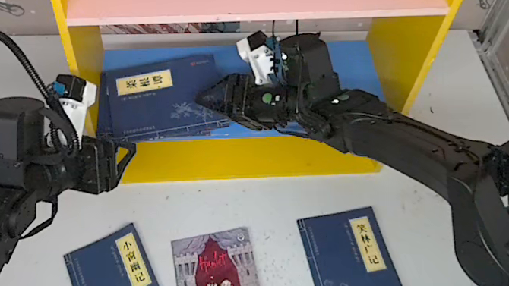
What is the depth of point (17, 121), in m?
0.575
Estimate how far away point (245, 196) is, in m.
0.979
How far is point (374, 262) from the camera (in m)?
0.885
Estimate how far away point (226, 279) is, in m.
0.875
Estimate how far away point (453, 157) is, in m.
0.561
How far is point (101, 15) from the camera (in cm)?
69.1
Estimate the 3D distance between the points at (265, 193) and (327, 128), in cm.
30.7
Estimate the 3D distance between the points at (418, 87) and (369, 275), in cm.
31.0
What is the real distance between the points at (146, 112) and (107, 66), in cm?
15.6
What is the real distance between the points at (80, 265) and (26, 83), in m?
0.373
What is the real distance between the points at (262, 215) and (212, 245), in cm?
10.5
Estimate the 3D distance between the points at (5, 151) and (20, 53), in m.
0.132
